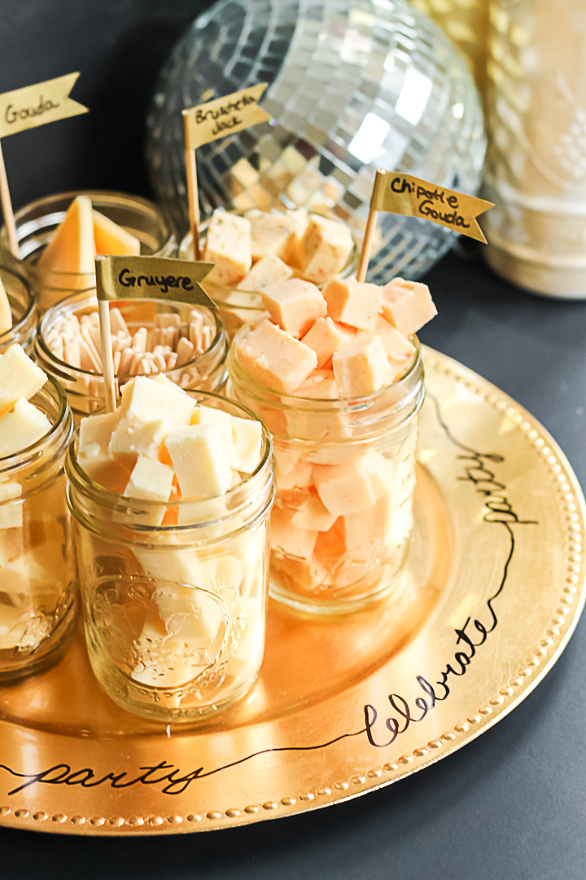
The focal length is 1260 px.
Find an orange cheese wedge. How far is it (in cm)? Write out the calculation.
Position in the image: (72, 241)
Edge pixels: (62, 271), (87, 196)
Apparent span = √((87 − 62)² + (271 − 196)²) = 79 px
Real span ≈ 3.2 cm
Depth = focal length × real span ÷ apparent span = 1260 × 3.2 ÷ 79 = 51.0 cm
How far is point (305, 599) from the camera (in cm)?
47.2
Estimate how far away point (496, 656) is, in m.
0.443
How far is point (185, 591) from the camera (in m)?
0.397
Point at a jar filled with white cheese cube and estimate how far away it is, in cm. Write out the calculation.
Position in the image: (174, 548)
Edge pixels: (161, 376), (179, 719)
Apparent span = √((179 − 161)² + (719 − 376)²) = 343 px
Real span ≈ 10.9 cm
Depth = focal length × real span ÷ apparent span = 1260 × 10.9 ÷ 343 = 40.0 cm
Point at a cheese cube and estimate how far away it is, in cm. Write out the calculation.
Position in the image: (276, 358)
Edge pixels: (242, 339), (308, 375)
Apparent span = √((308 − 242)² + (375 − 339)²) = 75 px
Real span ≈ 2.5 cm
Depth = focal length × real span ÷ apparent span = 1260 × 2.5 ÷ 75 = 42.0 cm
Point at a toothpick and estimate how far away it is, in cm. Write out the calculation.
Position in the image: (194, 197)
Edge pixels: (186, 116), (197, 259)
Apparent span = √((197 − 186)² + (259 − 116)²) = 143 px
Real span ≈ 5.6 cm
Depth = focal length × real span ÷ apparent span = 1260 × 5.6 ÷ 143 = 49.3 cm
